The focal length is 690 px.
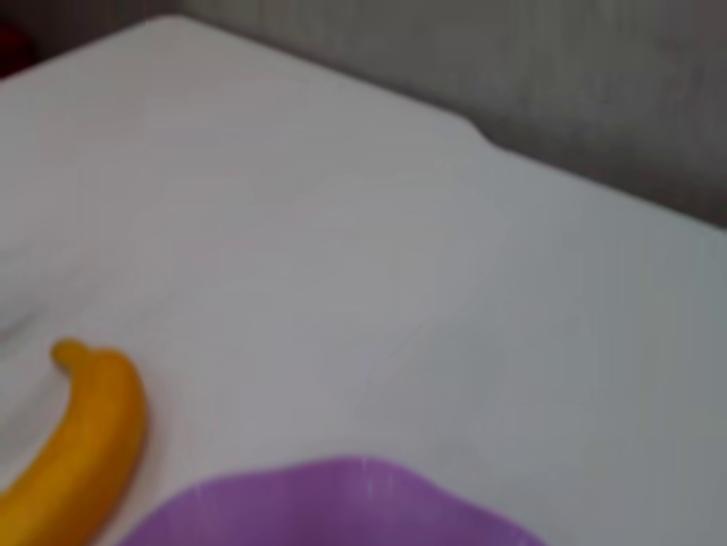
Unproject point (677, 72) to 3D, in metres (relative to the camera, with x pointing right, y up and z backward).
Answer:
(0.206, 0.136, -0.467)

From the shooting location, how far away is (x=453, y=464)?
0.341 m

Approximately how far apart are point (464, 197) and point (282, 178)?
0.141 meters

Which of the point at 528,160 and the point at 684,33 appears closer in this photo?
the point at 684,33

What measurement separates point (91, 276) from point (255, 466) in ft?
0.624

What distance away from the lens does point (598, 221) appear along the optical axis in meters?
0.484

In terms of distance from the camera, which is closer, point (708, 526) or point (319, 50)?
point (708, 526)

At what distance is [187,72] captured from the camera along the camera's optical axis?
679 millimetres

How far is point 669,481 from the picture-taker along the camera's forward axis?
13.21 inches

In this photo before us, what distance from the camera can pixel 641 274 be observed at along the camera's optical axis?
1.456 ft

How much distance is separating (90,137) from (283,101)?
168 millimetres

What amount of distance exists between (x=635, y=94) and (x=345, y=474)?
355mm

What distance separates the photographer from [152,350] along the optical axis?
1.307 ft

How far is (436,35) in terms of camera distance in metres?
0.590

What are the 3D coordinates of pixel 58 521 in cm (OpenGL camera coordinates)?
(-13.0, -10.2, -28.8)

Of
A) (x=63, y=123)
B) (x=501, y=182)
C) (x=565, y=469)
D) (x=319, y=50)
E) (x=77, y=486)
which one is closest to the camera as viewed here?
(x=77, y=486)

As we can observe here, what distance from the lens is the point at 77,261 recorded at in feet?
1.508

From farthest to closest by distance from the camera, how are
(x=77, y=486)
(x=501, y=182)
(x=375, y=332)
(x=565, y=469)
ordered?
1. (x=501, y=182)
2. (x=375, y=332)
3. (x=565, y=469)
4. (x=77, y=486)

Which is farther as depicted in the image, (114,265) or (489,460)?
(114,265)

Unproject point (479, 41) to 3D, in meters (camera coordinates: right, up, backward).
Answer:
(0.088, 0.190, -0.563)

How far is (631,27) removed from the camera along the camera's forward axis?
0.471 meters

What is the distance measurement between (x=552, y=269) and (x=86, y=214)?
0.329 metres

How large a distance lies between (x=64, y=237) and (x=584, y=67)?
392mm
